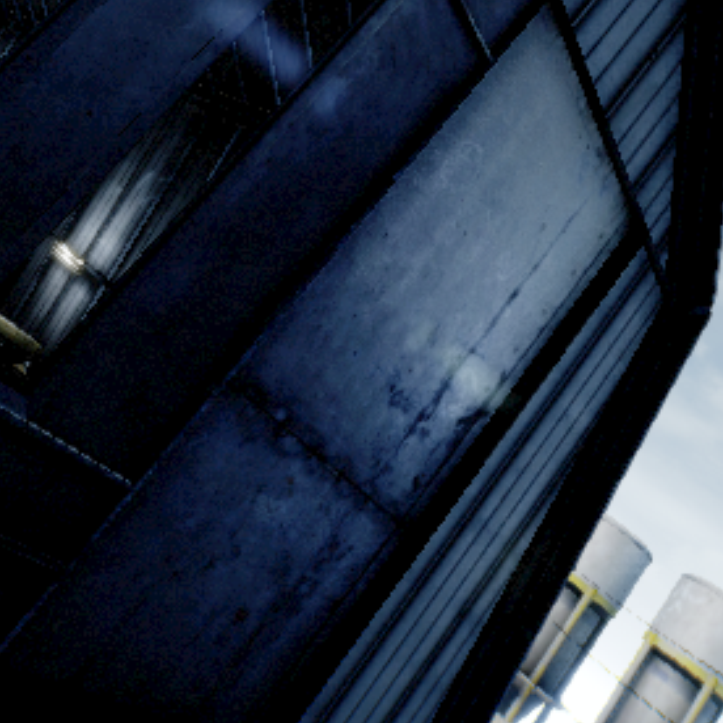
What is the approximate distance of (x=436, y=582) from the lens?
1021 centimetres

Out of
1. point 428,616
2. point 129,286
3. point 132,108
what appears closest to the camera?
point 132,108

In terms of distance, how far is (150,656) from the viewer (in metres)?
7.54

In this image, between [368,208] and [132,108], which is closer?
[132,108]

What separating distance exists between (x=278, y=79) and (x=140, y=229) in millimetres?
5339

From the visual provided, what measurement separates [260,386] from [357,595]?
3.22 meters

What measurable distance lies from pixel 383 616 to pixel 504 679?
114 inches

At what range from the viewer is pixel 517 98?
7541mm

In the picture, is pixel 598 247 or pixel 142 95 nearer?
pixel 142 95

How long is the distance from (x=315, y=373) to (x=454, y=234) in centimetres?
185

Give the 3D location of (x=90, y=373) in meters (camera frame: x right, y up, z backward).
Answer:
(-1.81, -0.06, -5.73)

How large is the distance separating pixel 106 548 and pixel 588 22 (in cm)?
635

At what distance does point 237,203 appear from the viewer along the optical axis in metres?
5.87

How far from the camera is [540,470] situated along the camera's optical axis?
10.8 metres

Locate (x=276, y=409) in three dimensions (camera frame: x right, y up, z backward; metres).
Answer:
(-0.71, -0.39, -7.25)

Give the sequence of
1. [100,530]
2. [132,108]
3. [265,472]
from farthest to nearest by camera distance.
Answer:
[265,472]
[100,530]
[132,108]

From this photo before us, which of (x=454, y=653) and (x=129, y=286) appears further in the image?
(x=454, y=653)

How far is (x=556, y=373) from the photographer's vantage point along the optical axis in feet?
33.1

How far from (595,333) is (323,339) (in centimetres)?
445

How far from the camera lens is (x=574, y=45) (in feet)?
25.1

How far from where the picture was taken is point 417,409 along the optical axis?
8.55 metres

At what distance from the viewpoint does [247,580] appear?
7.95 m

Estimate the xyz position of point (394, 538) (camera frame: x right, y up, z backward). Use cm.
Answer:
(36, -182, -923)
